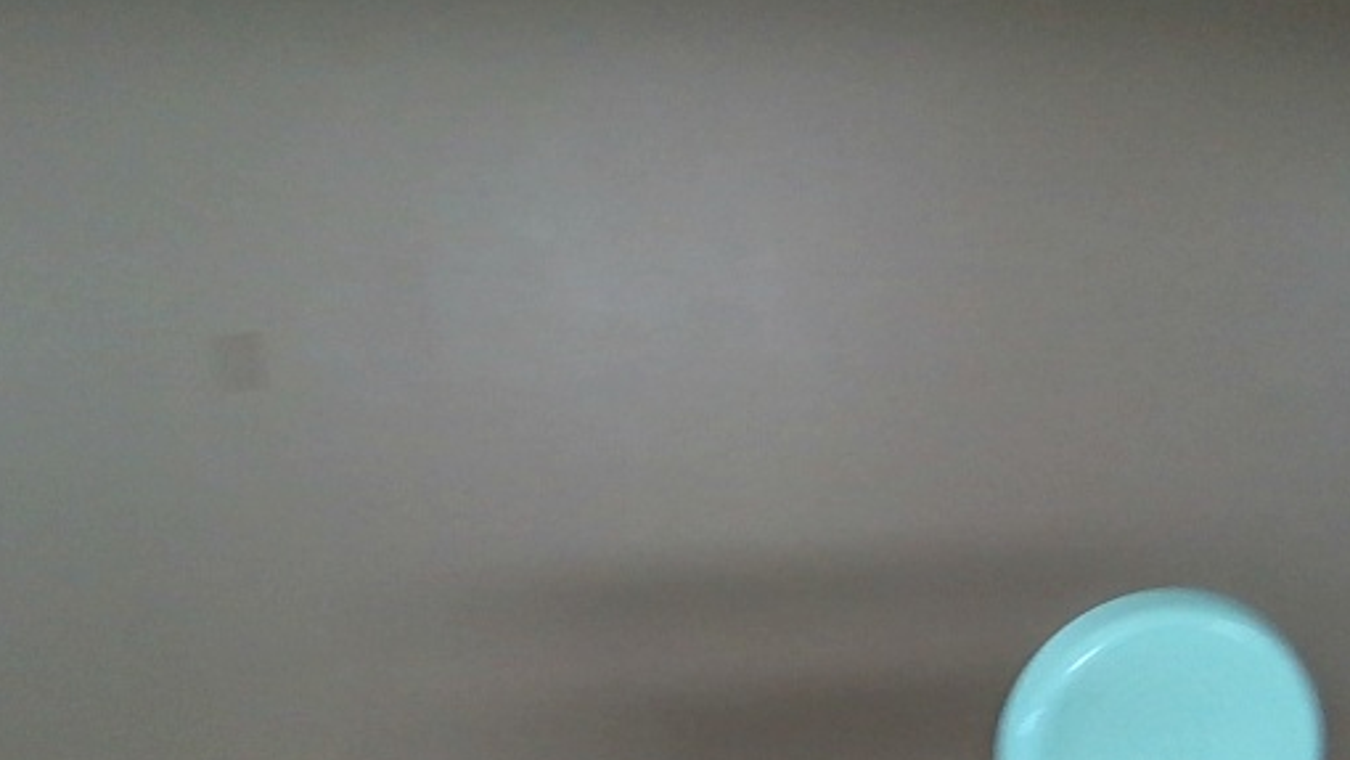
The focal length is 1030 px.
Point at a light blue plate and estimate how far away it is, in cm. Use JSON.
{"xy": [1160, 729], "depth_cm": 56.0}
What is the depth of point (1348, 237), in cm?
55.2
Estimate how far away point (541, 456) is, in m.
0.542
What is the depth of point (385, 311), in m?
0.530
